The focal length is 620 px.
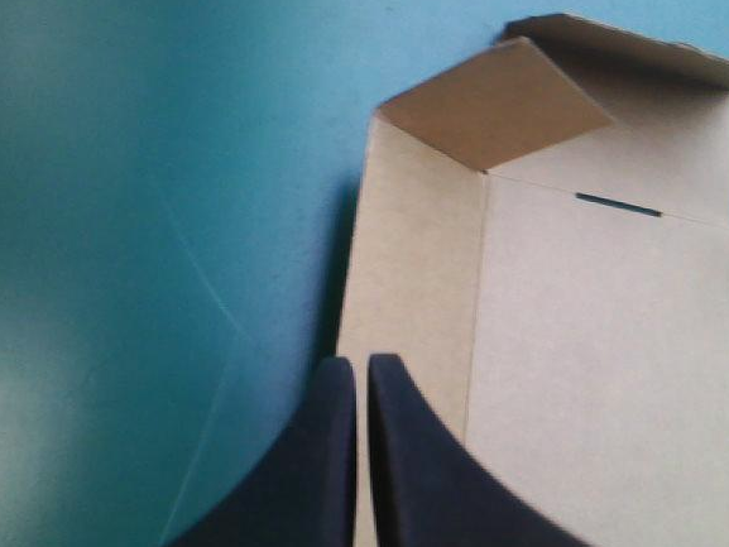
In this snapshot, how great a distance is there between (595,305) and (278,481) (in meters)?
0.351

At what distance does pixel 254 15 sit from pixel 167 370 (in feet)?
0.717

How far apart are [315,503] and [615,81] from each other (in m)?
0.418

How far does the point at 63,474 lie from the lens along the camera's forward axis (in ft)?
1.029

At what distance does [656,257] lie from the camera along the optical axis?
1.335 feet

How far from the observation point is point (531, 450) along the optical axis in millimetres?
377

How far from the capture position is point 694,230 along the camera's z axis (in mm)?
416

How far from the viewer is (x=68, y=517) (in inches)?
12.24

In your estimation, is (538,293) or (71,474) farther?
(538,293)

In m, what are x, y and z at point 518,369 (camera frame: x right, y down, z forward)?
(0.092, 0.057, 0.381)

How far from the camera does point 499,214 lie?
0.387 metres

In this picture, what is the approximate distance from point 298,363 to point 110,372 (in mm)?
98

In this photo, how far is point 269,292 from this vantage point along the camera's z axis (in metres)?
0.356

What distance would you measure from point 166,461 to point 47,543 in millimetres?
63

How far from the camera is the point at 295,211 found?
367mm

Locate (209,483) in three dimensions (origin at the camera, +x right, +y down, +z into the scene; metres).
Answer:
(-0.080, 0.107, 0.328)

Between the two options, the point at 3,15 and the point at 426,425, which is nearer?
the point at 426,425

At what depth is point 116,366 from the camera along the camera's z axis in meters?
0.329

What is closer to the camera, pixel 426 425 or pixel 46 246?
pixel 426 425

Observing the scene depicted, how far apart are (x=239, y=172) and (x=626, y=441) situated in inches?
11.15

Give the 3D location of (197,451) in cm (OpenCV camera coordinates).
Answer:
(-8.6, 9.2, 33.0)

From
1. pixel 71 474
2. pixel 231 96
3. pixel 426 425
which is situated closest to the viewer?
pixel 426 425

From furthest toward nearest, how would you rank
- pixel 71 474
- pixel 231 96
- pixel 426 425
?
pixel 231 96, pixel 71 474, pixel 426 425
